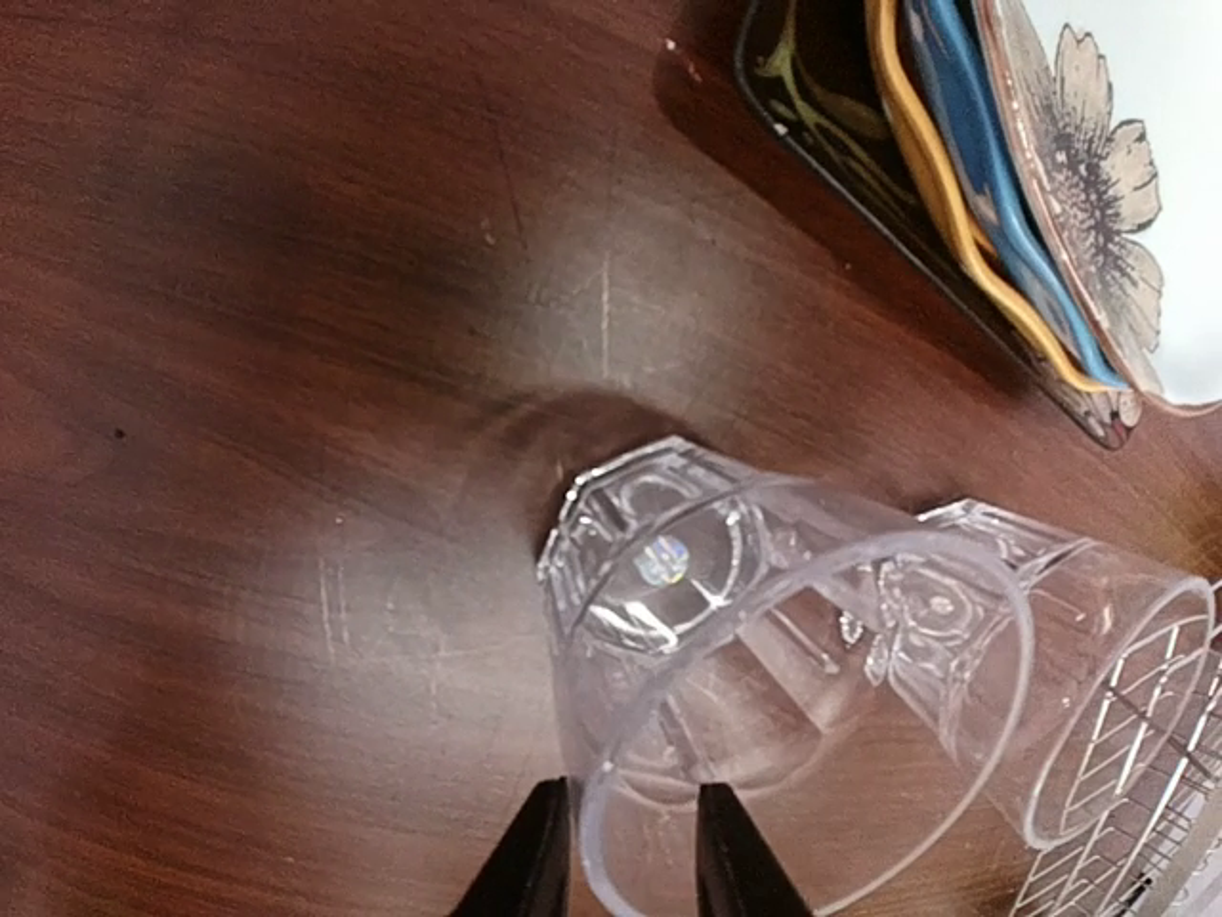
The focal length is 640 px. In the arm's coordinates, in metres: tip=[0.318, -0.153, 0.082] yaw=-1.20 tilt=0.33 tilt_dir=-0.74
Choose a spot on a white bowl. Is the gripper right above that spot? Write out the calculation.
White bowl: pixel (1104, 85)
Going straight down, the gripper lands at: (547, 603)
Offset right in the picture ≈ 0.125 m
Offset up in the picture ≈ 0.139 m
Picture right, in the arm's axes = (cos(yaw), sin(yaw)) = (cos(-1.20), sin(-1.20)) = (0.362, -0.932)
Picture up, in the arm's axes = (-sin(yaw), cos(yaw)) = (0.932, 0.362)
Move = offset right × picture right + offset up × picture up = 0.125 × (0.362, -0.932) + 0.139 × (0.932, 0.362) = (0.175, -0.066) m
New position = tip + move = (0.318, -0.153) + (0.175, -0.066) = (0.493, -0.219) m
Distance to move = √(0.175² + (-0.066)²) = 0.187 m
Lined up (within 0.02 m)? 0.187 ≥ 0.02, so no
